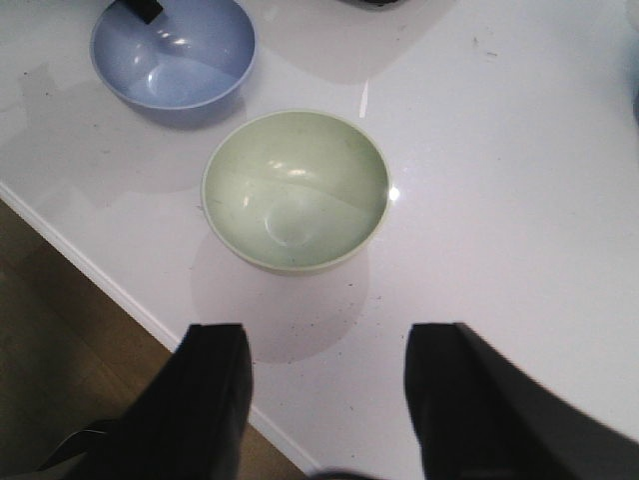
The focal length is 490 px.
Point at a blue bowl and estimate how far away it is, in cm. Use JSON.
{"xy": [178, 62], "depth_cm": 47.6}
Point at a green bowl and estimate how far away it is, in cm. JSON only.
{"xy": [296, 185], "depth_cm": 39.1}
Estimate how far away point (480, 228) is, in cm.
39.6
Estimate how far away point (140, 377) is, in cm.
102.4
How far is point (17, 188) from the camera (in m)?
0.409
